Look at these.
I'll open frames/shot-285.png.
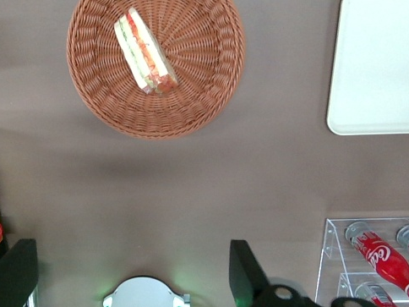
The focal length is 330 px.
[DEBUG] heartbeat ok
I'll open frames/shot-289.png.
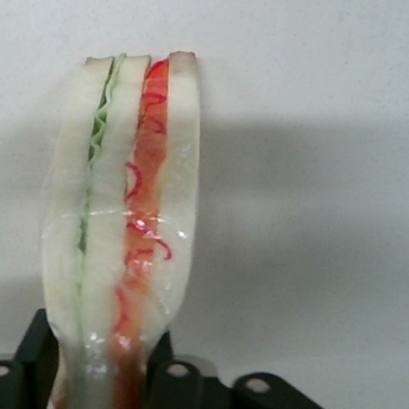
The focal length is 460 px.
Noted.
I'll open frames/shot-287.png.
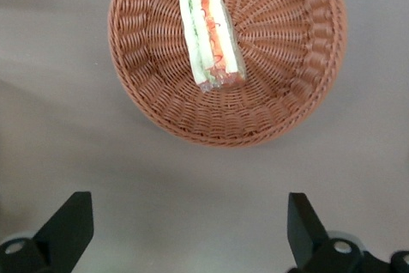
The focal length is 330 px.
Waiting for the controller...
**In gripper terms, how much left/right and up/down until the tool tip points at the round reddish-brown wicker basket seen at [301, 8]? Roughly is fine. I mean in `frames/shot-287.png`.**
5 inches to the right; 4 inches up

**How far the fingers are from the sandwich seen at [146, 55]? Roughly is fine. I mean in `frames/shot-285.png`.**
15 inches

